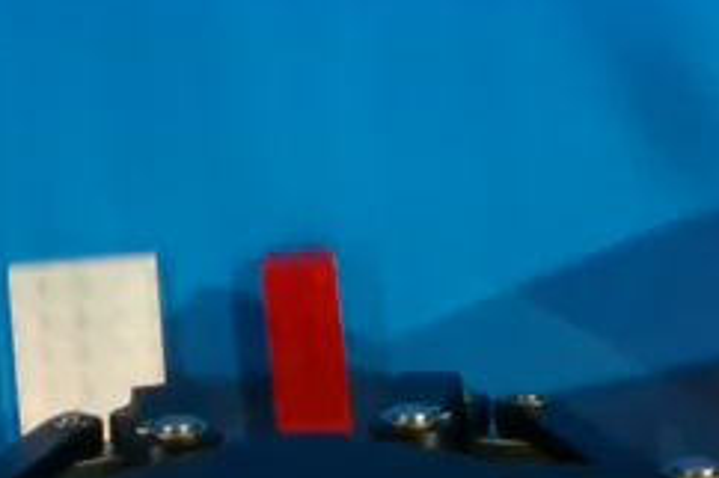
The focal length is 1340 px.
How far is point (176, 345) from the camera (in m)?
0.292
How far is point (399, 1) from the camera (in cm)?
28.9
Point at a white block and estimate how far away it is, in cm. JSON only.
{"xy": [90, 334], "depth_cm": 28.8}
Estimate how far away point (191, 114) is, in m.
0.289
